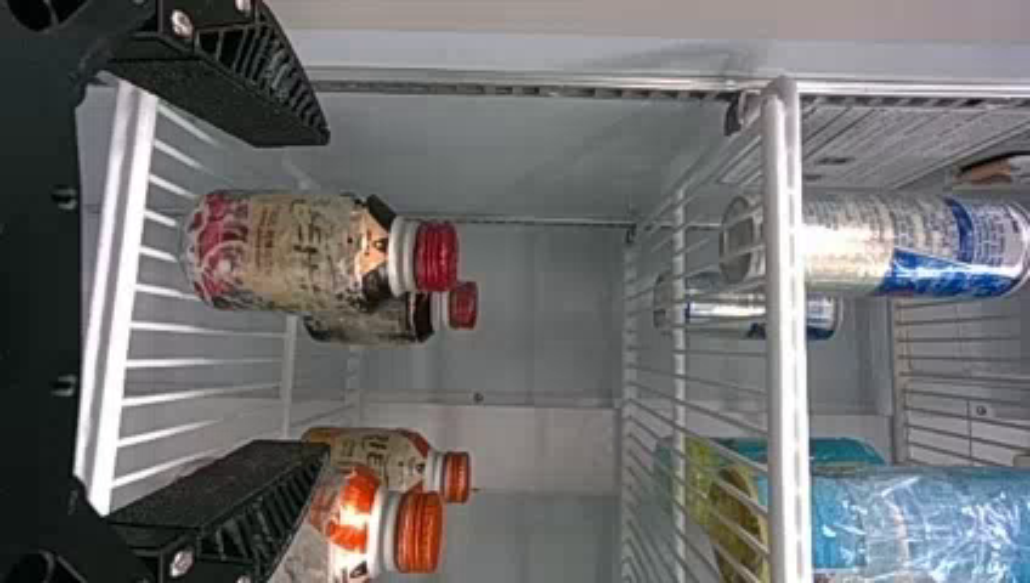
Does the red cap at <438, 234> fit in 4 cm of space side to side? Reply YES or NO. YES
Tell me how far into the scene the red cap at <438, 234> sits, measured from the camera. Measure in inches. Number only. 10.5
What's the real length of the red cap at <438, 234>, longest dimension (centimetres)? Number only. 3.3
